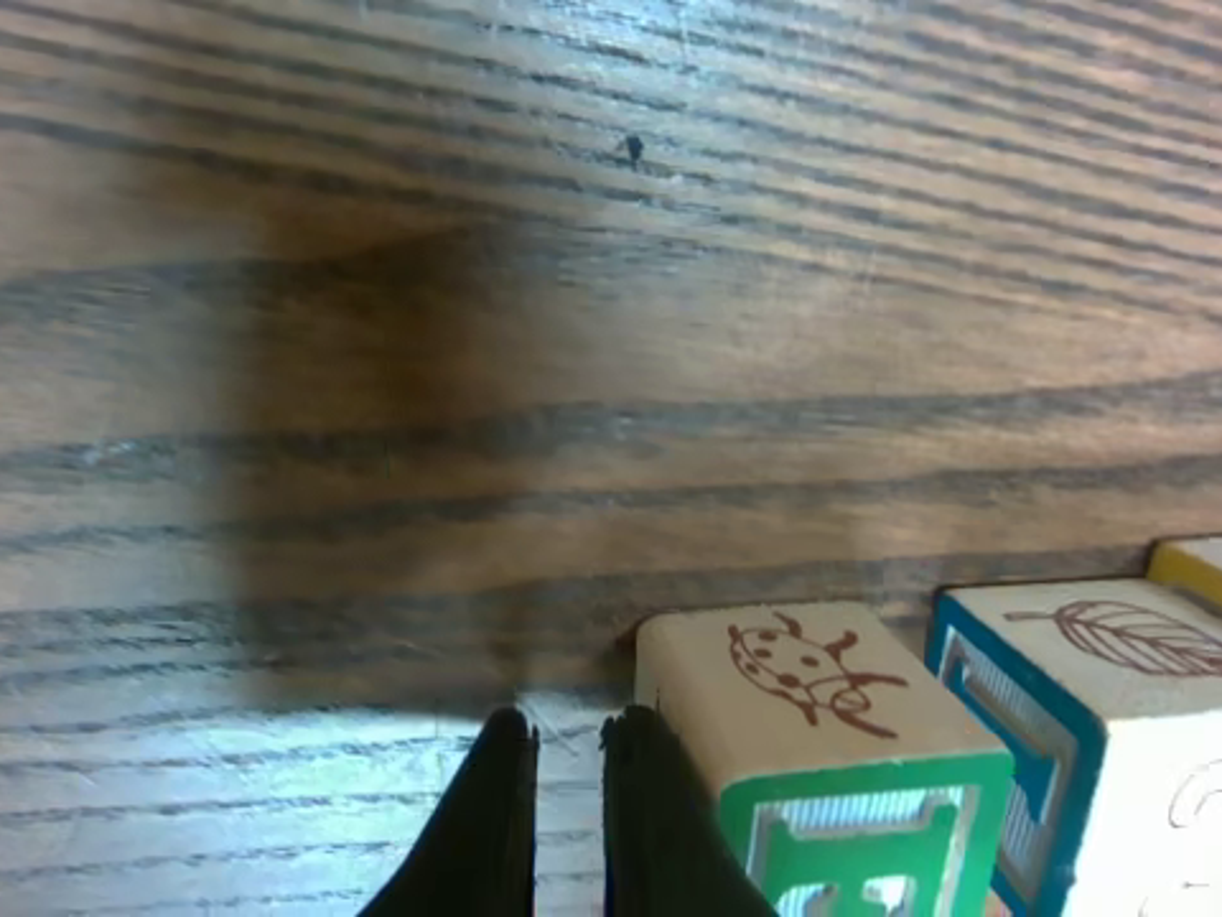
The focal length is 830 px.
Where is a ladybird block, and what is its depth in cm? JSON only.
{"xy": [854, 773], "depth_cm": 7.6}
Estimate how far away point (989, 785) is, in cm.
7.9
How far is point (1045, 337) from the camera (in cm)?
9.7
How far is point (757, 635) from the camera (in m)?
0.096
